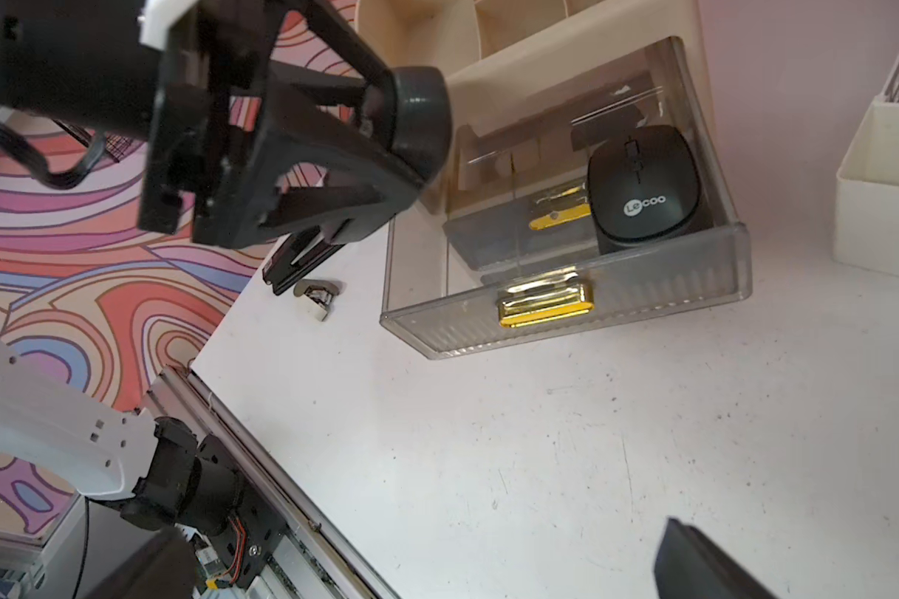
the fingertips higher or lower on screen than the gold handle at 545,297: lower
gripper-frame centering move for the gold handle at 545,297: right 59 millimeters and down 43 millimeters
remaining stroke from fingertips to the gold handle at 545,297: 171 millimeters
